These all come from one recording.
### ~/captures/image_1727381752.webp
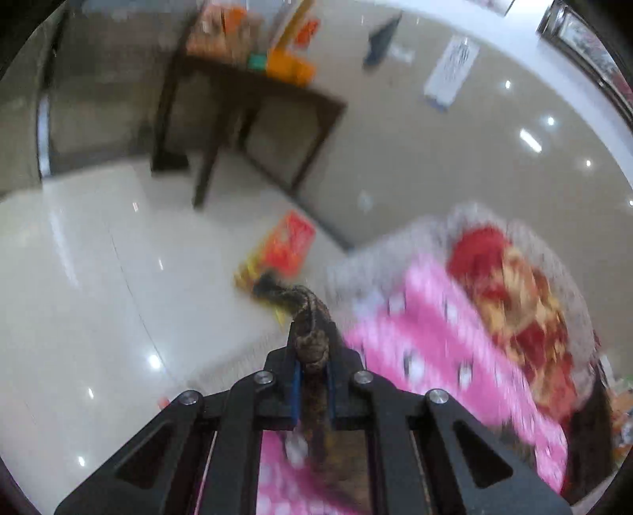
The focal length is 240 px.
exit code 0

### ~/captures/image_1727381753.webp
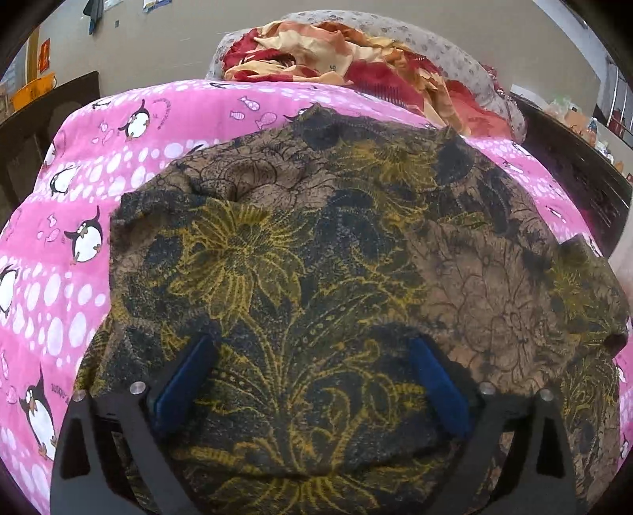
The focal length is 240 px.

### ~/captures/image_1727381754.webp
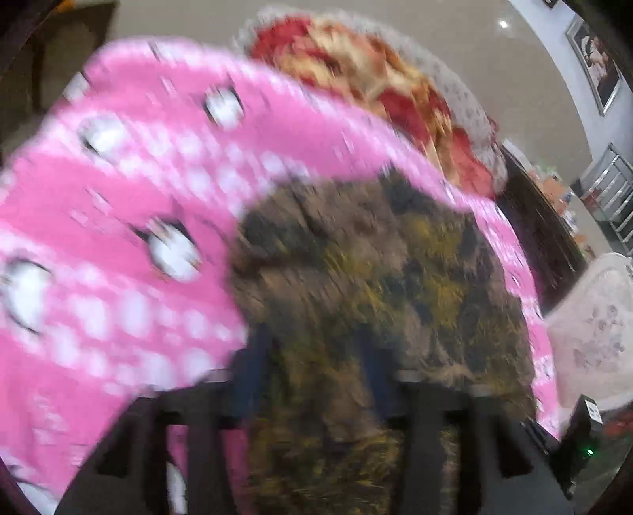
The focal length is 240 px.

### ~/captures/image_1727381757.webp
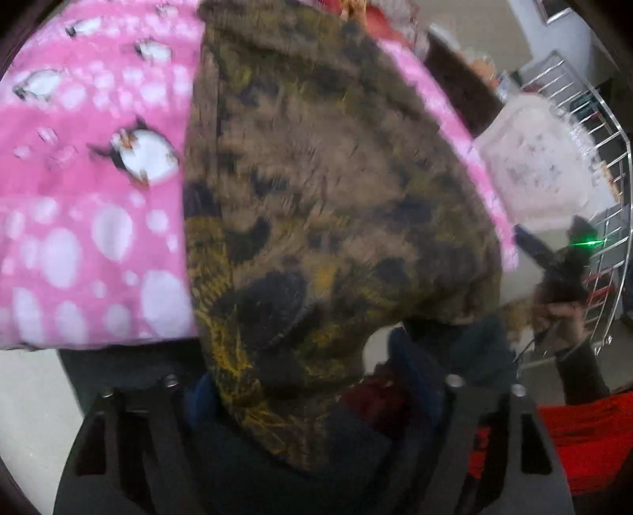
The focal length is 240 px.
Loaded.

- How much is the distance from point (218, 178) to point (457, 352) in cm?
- 28.4 centimetres
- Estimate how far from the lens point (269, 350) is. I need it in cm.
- 9.4 centimetres
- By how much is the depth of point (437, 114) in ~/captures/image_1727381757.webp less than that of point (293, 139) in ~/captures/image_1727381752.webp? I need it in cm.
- 110.2 centimetres
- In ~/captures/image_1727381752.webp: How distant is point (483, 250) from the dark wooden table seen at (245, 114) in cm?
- 194.1 centimetres
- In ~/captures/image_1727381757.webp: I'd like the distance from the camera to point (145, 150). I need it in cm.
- 9.2 centimetres
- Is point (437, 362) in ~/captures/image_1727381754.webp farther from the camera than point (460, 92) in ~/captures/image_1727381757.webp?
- no
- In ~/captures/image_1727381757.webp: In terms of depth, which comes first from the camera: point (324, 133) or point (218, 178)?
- point (218, 178)
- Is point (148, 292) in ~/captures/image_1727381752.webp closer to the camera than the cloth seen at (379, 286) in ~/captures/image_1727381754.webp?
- no
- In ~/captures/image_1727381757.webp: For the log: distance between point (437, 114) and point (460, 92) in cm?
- 94.3 centimetres
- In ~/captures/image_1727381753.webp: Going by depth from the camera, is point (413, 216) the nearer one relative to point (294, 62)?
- yes
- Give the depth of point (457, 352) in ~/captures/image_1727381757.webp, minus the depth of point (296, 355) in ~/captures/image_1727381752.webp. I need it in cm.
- 13.6 centimetres
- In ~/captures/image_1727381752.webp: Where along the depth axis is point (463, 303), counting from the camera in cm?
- 46.0 centimetres
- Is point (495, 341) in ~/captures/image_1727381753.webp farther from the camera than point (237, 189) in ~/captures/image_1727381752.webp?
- no
